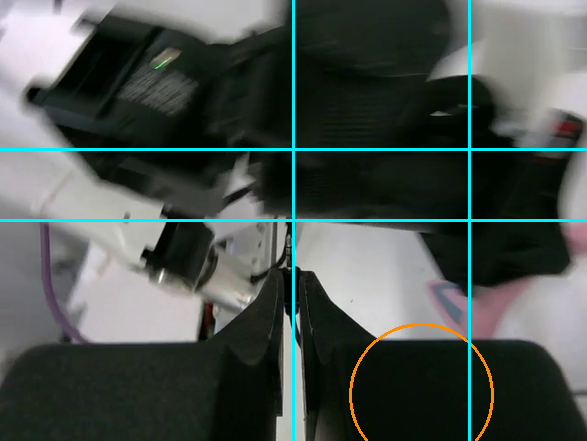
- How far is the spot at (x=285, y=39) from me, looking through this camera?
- 103 millimeters
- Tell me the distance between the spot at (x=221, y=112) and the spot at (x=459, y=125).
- 111 millimeters
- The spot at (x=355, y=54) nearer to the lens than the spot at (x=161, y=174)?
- yes
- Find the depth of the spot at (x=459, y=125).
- 170 millimeters
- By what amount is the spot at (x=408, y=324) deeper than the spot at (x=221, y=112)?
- 204 millimeters
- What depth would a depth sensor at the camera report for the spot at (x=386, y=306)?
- 363 millimeters
